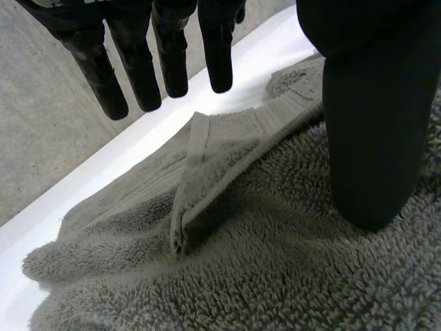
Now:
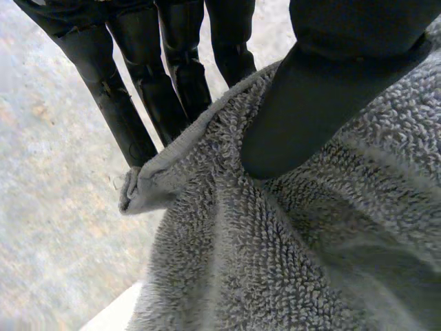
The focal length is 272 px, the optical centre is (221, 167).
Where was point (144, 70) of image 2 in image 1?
moved
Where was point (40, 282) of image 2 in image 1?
out of view
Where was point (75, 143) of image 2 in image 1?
out of view
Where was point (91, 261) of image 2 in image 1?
out of view
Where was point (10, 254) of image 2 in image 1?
out of view
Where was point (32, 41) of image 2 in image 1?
out of view
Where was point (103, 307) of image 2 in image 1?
out of view
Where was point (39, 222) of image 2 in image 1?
out of view
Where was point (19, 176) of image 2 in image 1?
out of view
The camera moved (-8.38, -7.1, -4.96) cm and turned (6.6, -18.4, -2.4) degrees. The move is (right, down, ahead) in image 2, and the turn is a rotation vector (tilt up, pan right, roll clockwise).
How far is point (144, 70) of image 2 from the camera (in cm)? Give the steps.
In image 1: it moved, so can't triangulate
Estimated depth ~ 13.1 cm
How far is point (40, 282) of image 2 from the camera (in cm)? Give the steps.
In image 1: out of view, so can't triangulate
Estimated depth ~ 53.6 cm
